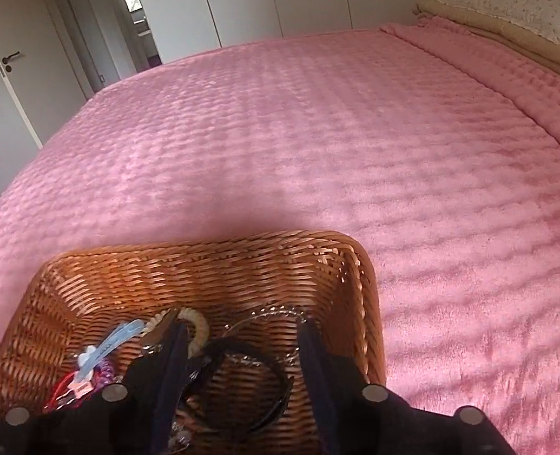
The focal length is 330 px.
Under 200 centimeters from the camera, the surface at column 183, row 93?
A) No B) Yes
B) Yes
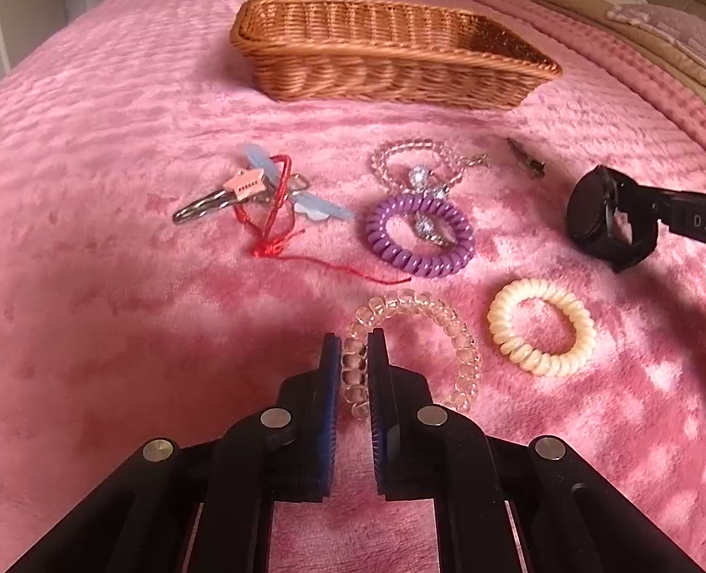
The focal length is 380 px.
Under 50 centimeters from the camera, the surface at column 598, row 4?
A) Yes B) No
B) No
